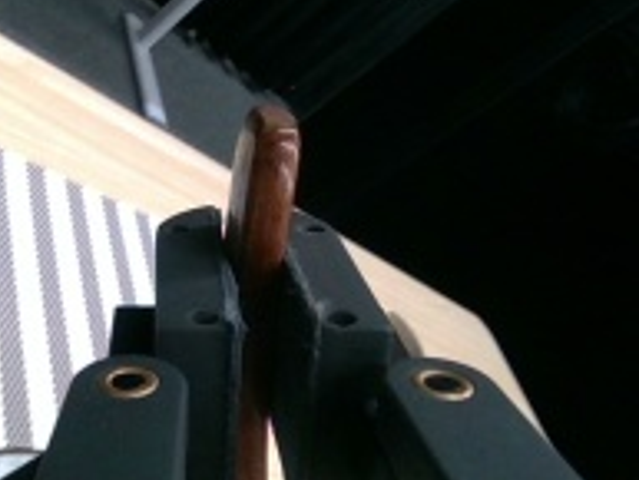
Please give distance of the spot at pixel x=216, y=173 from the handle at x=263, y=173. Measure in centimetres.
38.5 centimetres

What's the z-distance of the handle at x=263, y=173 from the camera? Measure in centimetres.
9.0 centimetres

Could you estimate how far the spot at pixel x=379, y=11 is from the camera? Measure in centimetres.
270.4 centimetres

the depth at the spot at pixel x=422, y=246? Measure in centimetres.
183.9 centimetres

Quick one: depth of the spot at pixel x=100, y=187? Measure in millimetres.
346 millimetres

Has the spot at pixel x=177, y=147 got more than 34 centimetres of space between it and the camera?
yes

